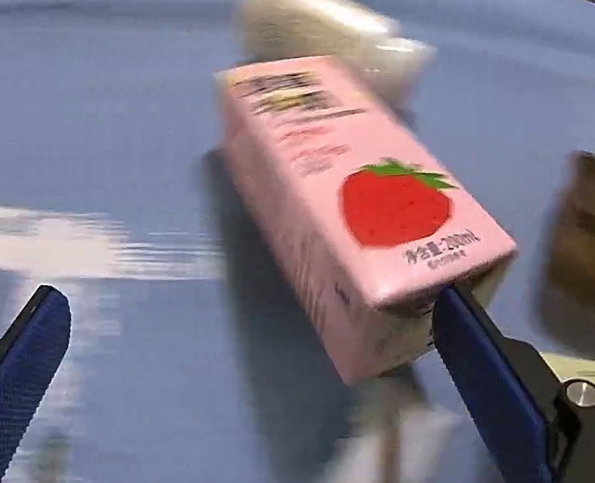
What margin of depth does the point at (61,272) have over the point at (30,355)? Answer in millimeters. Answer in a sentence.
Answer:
The depth of the point at (61,272) exceeds that of the point at (30,355) by 78 mm.
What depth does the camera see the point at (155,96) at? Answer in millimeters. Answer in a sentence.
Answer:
The point at (155,96) is at a depth of 205 mm.
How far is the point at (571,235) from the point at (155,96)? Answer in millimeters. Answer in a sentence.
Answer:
The point at (155,96) lies at a distance from the point at (571,235) of about 193 mm.
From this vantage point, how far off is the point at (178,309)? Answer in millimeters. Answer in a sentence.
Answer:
The camera depth at the point at (178,309) is 165 mm.
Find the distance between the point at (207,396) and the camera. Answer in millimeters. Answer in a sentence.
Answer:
The depth of the point at (207,396) is 153 mm.
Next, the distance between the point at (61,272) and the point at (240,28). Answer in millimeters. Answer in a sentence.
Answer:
Going straight from the point at (61,272) to the point at (240,28) covers 150 mm.
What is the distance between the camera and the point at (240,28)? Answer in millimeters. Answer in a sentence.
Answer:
The photo places the point at (240,28) at a depth of 229 mm.
